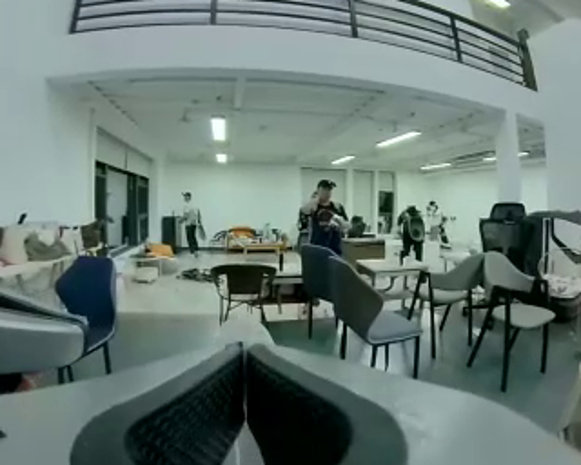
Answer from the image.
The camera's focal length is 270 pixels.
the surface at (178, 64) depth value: 86.7 in.
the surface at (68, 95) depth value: 92.0 in.
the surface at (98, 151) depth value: 145.9 in.
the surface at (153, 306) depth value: 133.0 in.
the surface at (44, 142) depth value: 80.8 in.
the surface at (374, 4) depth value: 110.4 in.
